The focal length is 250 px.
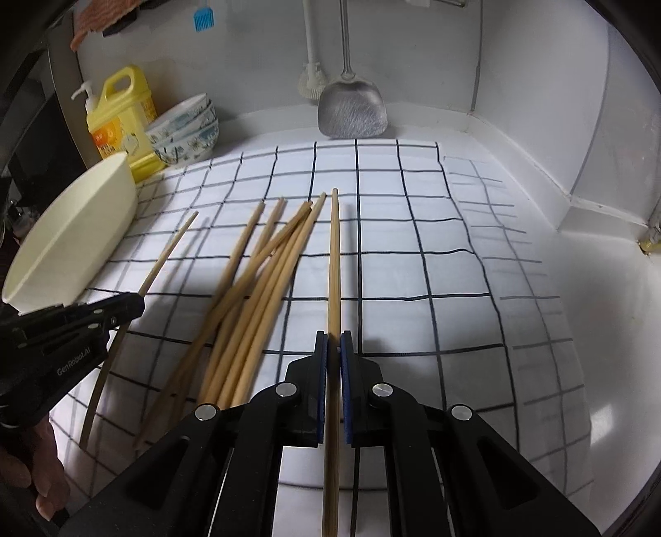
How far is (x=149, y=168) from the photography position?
332mm

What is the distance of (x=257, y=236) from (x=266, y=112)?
0.949 ft

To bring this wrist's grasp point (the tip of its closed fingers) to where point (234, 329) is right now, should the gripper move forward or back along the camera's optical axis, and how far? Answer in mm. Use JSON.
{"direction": "forward", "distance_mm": 27}

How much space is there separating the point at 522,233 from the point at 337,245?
0.619 feet

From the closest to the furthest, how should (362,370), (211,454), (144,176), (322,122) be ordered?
1. (211,454)
2. (362,370)
3. (322,122)
4. (144,176)

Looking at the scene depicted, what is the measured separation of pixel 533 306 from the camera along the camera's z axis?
0.487 ft

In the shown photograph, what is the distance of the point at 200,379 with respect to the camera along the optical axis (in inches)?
5.40

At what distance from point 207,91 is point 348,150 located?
298 millimetres

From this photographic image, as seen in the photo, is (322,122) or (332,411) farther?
(322,122)

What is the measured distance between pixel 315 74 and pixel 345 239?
0.30m

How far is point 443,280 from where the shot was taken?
6.62 inches

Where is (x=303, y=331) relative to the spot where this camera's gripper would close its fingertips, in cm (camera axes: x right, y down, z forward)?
(-1.9, -0.6, 2.7)

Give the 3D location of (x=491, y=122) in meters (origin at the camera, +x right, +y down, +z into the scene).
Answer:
(0.260, -0.260, 0.293)

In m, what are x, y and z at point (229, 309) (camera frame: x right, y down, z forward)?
(-0.071, 0.019, 0.167)

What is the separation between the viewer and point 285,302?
0.557ft

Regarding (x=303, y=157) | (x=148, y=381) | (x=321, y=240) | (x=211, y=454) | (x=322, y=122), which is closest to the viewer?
(x=211, y=454)

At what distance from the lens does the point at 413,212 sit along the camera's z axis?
21.4 cm

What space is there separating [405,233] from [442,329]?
8.7 cm

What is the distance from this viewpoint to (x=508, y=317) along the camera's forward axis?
0.479 feet

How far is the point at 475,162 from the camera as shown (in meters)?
0.25

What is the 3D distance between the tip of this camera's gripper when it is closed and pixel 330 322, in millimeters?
16

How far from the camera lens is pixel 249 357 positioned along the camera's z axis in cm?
14.3

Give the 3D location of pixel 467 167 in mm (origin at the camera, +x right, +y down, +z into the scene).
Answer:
(157, -133, 244)

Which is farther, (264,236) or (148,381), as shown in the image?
(264,236)

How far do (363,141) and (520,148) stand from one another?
225mm

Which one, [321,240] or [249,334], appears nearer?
[249,334]

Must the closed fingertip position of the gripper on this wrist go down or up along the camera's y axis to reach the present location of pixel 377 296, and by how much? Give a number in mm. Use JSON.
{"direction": "up", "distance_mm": 27}
